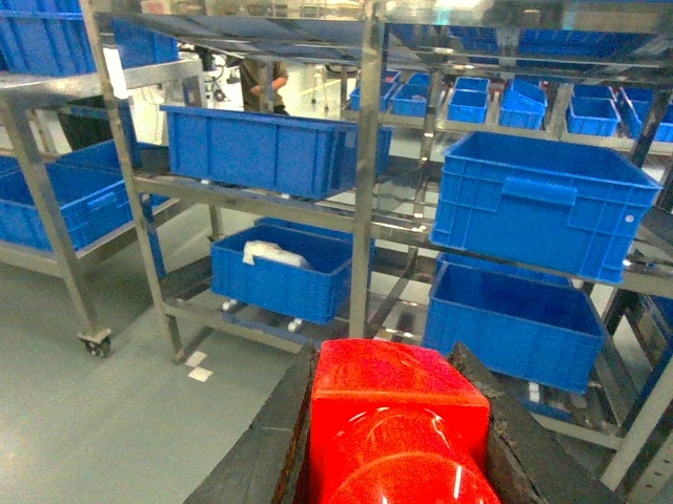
From the viewpoint of this shot, is the red block located at x=394, y=420 under 10 cm away? True or false?
True
Tell me the distance between the red block located at x=394, y=420 and the spot at x=413, y=464. (Unit: centimetres)
About 1.1 cm
The spot at x=558, y=396 vs the spot at x=413, y=464: how much deeper into the scene is the first? (Unit: centimetres)
About 101.6 cm
How much farther from the viewer is the spot at x=267, y=320 than the spot at x=368, y=43? (Unit: centimetres)
About 60.2 cm
Determine the distance from the spot at x=366, y=192 to the spot at x=368, y=43. (Unit: centimetres)
About 27.7 cm
Given 40 cm, is the spot at x=366, y=192 nearer the camera than that? True or false?
False
distance camera the spot at x=245, y=32
(Unit: centimetres)
About 99.1 cm
What's the depth to the spot at x=571, y=207? (Unit: centimetres)
About 65.1 cm
